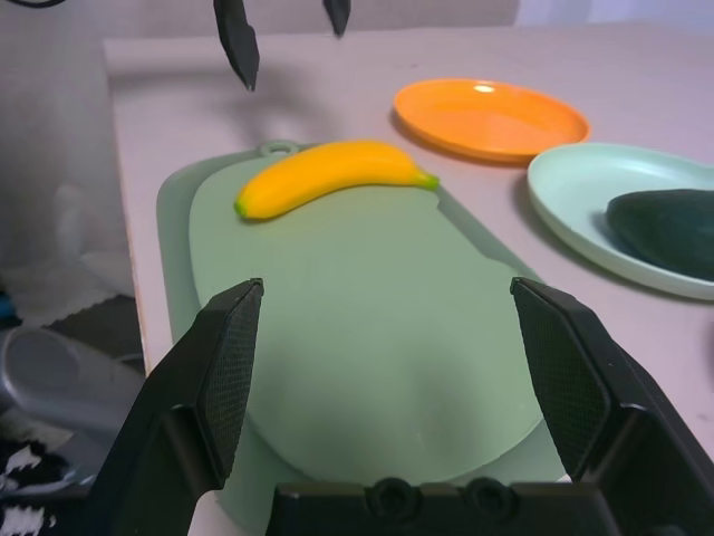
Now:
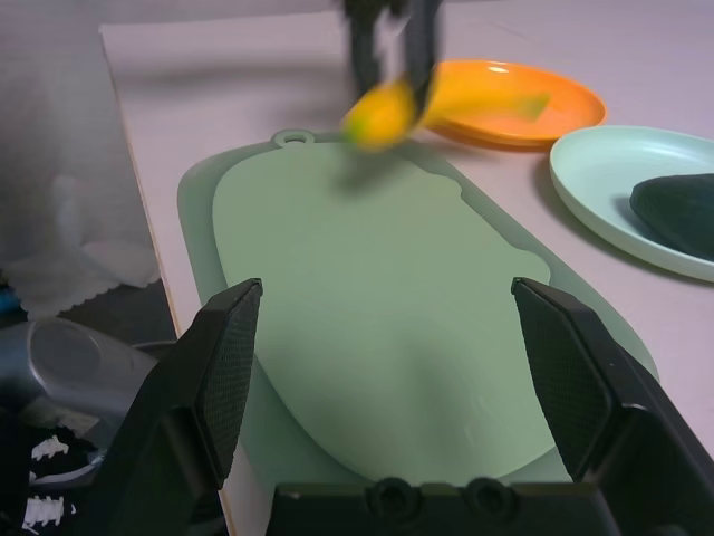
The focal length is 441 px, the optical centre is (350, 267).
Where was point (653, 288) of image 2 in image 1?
[624, 301]
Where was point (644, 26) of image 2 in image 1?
[634, 50]
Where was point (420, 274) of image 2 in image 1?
[389, 282]
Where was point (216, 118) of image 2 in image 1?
[205, 129]
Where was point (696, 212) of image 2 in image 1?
[666, 226]
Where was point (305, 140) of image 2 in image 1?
[289, 150]
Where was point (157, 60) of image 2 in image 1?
[154, 74]
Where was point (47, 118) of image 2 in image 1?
[50, 130]
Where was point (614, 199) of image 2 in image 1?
[590, 214]
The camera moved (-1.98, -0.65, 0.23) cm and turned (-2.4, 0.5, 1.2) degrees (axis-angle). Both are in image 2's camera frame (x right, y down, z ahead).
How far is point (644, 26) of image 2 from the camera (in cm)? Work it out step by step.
Same point in image 1: (634, 50)
Lens distortion: small
Without the rotation = (634, 50) rotated by (2.4, -0.5, -1.2) degrees = (630, 22)
Disparity in x = 630 - 644 = -14 px
Pixels from centre = 630 - 350 = 280 px
Depth = (focal length · move right - pixels from centre · move ahead) / disparity = (441 · (-1.98) - 280 · 0.23) / (-14) = (-873.18 - 64.4) / (-14) = -937.58 / (-14) = 67.0 cm
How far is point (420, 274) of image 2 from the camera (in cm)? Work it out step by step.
Same point in image 1: (389, 282)
Lens distortion: small
Without the rotation = (389, 282) rotated by (2.4, -0.5, -1.2) degrees = (385, 263)
Disparity in x = 385 - 420 = -35 px
Pixels from centre = 385 - 350 = 35 px
Depth = (focal length · move right - pixels from centre · move ahead) / disparity = (441 · (-1.98) - 35 · 0.23) / (-35) = (-873.18 - 8.05) / (-35) = -881.23 / (-35) = 25.2 cm
